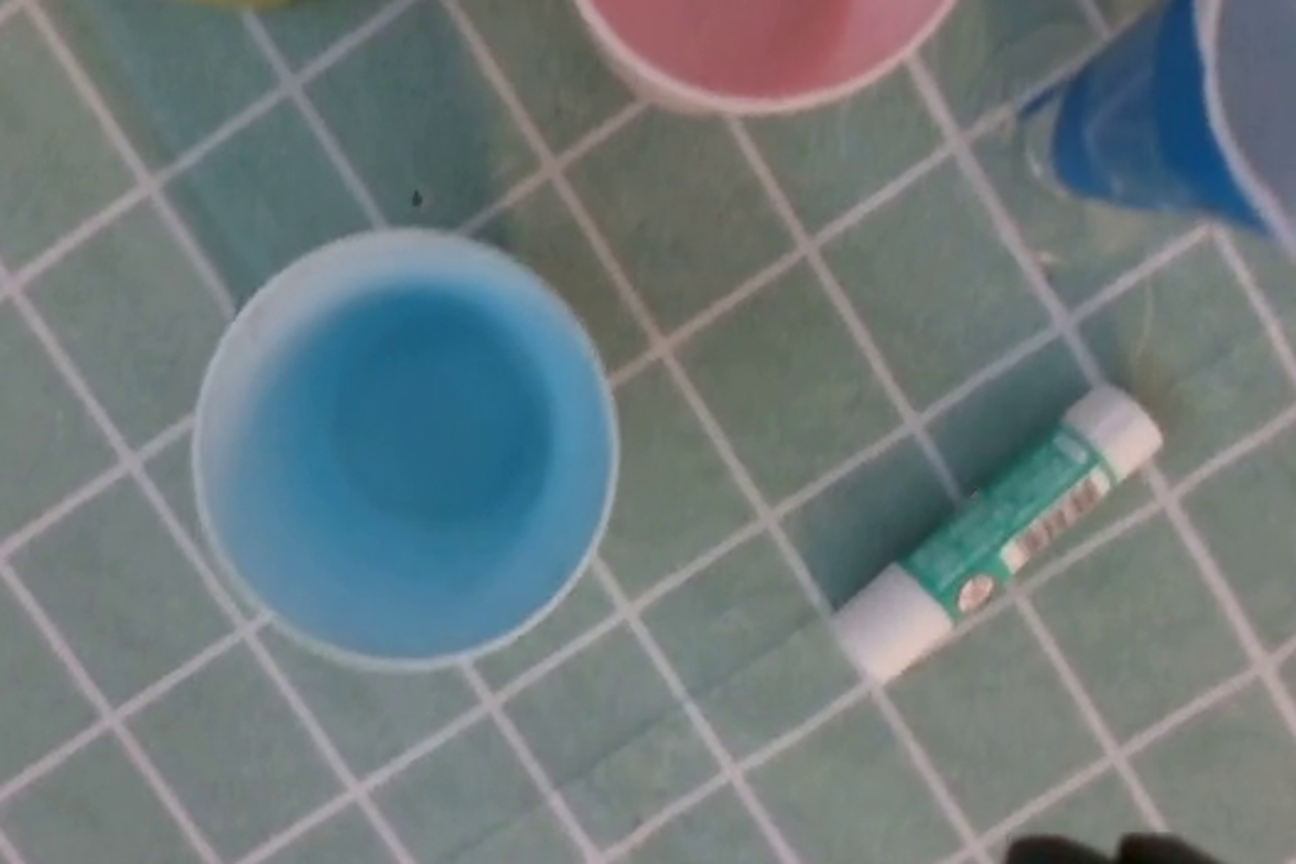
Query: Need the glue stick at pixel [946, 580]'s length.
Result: about 8.7 cm
